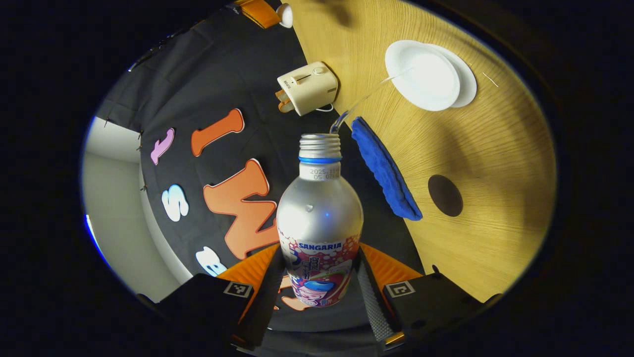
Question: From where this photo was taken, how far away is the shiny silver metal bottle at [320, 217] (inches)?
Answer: 3.5

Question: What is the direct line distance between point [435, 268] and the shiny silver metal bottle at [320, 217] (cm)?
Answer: 61.4

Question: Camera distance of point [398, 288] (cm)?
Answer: 5.9

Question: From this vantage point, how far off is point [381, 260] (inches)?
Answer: 4.0

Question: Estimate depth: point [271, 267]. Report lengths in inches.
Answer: 3.9

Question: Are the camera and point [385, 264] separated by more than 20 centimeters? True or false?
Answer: false

